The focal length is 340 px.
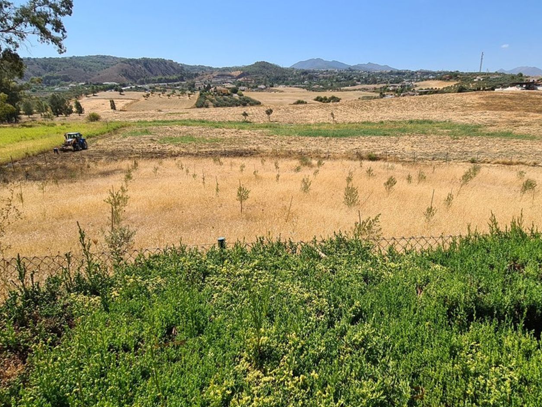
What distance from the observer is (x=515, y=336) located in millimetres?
3467

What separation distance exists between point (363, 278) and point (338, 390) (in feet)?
7.81

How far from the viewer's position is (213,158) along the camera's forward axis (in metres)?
25.3

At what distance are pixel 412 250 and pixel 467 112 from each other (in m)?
63.5

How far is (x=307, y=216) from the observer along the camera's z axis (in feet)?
35.8

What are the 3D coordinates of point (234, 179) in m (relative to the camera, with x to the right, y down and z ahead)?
(-1.69, -1.19, 16.99)

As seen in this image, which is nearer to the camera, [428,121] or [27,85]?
[27,85]

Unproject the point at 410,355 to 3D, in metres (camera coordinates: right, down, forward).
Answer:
(1.54, 1.67, 3.51)

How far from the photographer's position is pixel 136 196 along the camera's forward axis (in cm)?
1431

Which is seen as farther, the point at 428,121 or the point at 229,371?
the point at 428,121

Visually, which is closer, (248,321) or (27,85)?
(248,321)

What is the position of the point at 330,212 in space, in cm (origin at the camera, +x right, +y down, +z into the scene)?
(207, 29, 1126)

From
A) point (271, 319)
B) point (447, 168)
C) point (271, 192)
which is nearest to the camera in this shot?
point (271, 319)

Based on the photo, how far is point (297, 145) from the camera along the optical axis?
34340mm

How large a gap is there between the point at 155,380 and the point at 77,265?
5508mm

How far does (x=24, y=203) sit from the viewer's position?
13.9 meters

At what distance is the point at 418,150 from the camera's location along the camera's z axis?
97.2 feet

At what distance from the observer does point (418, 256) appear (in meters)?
6.00

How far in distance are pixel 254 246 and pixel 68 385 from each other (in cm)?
370

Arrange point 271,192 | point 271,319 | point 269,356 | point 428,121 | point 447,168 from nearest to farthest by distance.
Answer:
point 269,356
point 271,319
point 271,192
point 447,168
point 428,121

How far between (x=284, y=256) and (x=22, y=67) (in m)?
25.6

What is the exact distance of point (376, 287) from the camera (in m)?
4.84

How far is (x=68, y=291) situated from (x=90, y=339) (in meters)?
1.74
